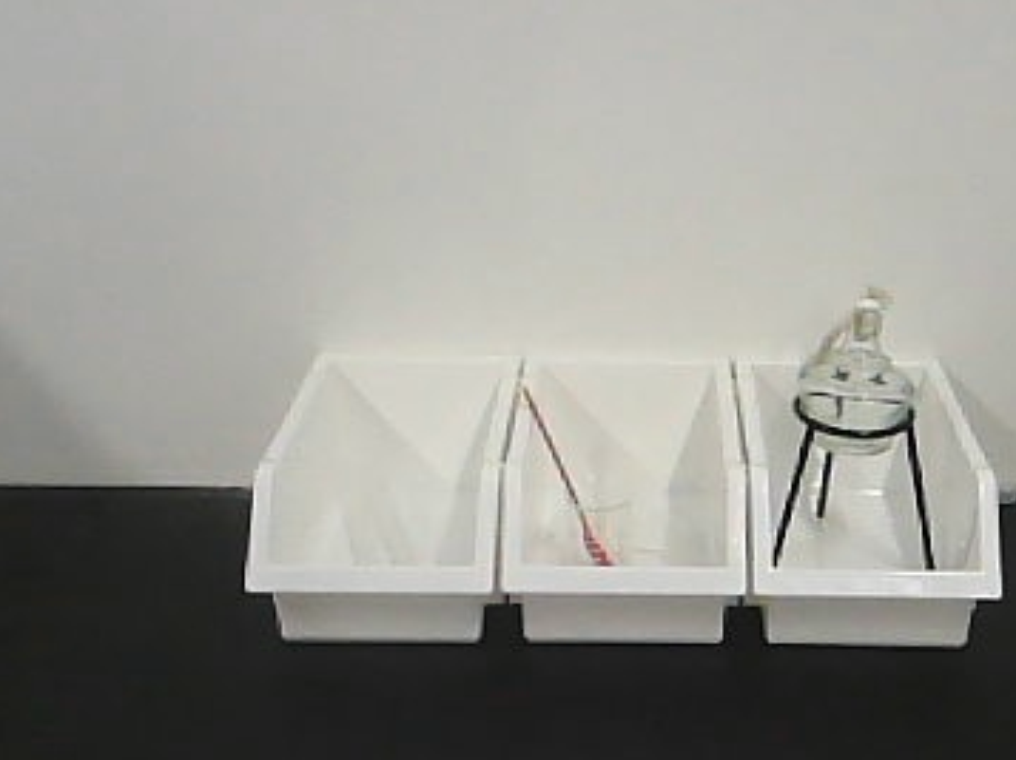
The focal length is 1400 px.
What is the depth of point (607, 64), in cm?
96.8
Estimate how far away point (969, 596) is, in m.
0.869
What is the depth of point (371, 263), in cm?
102.6
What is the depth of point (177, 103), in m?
0.986
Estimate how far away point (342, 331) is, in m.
1.048
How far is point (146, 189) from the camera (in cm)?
101.0
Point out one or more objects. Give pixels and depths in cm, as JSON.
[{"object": "glass alcohol lamp", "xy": [858, 408], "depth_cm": 94.0}, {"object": "small glass beaker in bin", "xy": [601, 513], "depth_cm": 104.3}, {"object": "black wire tripod stand", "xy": [929, 547], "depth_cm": 99.4}]
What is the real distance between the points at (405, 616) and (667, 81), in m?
0.405
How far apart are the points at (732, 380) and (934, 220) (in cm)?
18.5
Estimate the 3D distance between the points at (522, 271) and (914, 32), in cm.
32.3
